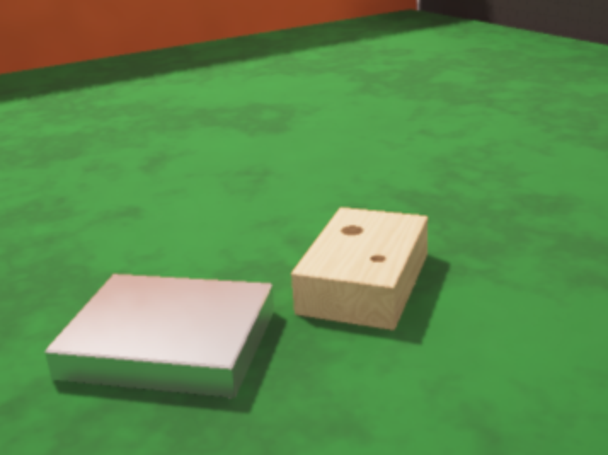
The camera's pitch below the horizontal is 26°.
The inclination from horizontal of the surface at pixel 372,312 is 90°.
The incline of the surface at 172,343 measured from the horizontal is 0°.
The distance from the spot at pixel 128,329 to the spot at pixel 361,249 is 11.2 cm.
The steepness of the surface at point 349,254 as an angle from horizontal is 0°.
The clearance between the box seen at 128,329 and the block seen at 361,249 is 1.0 cm.
